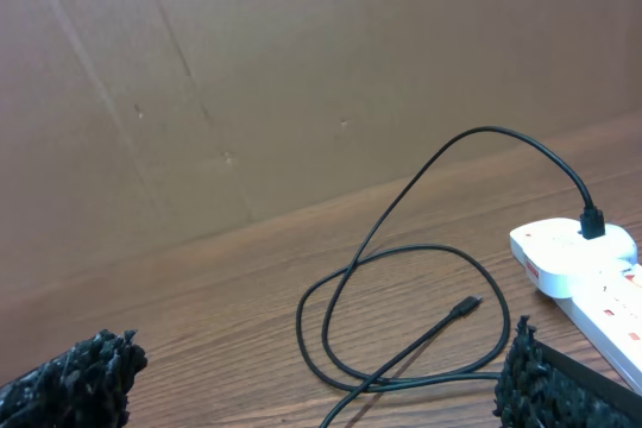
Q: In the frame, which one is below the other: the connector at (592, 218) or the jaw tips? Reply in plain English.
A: The jaw tips appear below the connector at (592, 218) in the frame.
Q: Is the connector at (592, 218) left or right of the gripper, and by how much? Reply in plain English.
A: Relative to the jaws, the side-to-side position of the connector at (592, 218) is 7.7 inches right.
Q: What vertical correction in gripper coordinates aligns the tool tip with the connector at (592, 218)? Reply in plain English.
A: The gripper's vertical error to the connector at (592, 218), expressed in its own frame, is 1.9 inches down.
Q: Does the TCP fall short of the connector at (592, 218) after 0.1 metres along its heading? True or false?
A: True.
